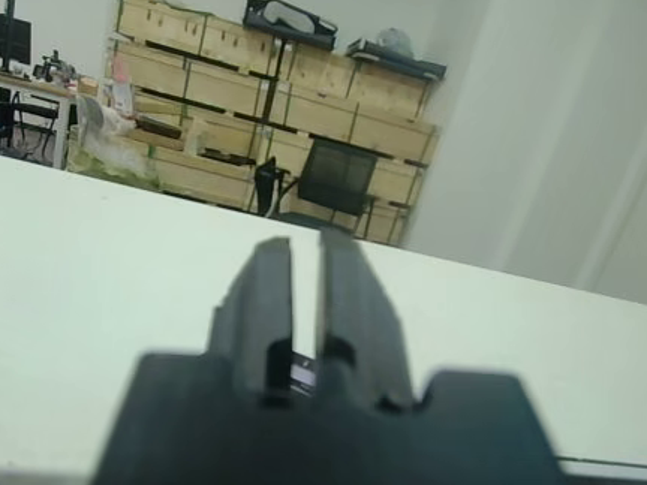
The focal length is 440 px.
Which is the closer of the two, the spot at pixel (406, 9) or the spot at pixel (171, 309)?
the spot at pixel (171, 309)
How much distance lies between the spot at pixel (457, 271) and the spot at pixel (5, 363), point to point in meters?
approximately 0.63 m
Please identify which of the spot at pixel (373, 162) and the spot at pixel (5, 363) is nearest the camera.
the spot at pixel (5, 363)
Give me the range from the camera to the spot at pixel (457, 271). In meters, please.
approximately 0.72 m
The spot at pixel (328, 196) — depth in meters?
approximately 3.09 m
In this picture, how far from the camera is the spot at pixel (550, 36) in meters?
approximately 2.97 m
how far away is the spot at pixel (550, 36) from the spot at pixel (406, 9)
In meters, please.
approximately 1.09 m
